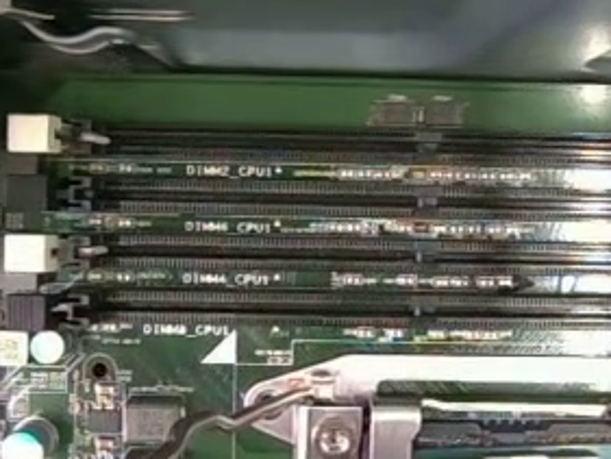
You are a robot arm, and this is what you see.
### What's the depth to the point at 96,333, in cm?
Approximately 16.5 cm.

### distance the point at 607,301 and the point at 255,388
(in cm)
Approximately 7.0 cm.

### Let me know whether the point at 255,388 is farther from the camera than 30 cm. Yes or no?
No.

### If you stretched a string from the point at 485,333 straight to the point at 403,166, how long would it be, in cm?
Approximately 3.6 cm.

